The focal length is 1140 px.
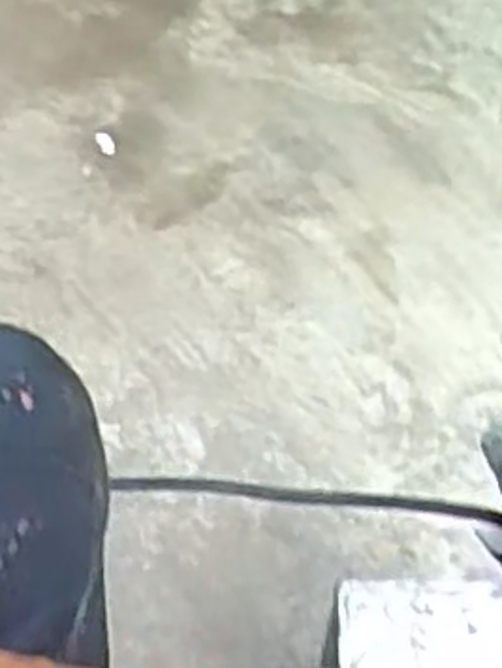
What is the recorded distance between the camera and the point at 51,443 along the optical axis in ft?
1.130

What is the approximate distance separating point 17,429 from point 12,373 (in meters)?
0.018

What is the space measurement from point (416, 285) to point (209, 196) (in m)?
0.210

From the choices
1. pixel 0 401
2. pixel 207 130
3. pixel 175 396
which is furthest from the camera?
pixel 207 130

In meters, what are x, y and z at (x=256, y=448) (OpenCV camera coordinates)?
(0.005, 0.095, 0.941)

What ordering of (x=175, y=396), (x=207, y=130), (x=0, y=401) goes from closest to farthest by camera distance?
(x=0, y=401) < (x=175, y=396) < (x=207, y=130)

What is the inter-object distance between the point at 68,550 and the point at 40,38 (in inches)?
35.60

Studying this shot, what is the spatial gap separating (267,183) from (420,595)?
588 millimetres

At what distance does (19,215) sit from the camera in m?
1.071

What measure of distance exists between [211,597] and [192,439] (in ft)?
0.439

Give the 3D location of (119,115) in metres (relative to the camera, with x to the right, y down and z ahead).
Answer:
(-0.127, -0.207, 1.123)

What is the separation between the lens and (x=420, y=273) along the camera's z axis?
102.7 cm

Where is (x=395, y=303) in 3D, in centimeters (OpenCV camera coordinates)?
(12.7, -2.5, 101.8)

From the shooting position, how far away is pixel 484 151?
1097 mm

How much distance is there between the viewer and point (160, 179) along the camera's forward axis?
1.096m

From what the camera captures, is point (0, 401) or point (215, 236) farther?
point (215, 236)

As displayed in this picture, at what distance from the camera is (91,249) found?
1057 mm

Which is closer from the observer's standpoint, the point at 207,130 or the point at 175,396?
the point at 175,396

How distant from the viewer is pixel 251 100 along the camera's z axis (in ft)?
3.714

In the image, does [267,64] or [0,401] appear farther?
[267,64]

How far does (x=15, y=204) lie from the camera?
3.538ft

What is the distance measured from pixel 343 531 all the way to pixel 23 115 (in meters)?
0.505

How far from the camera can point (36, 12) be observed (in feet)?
3.871
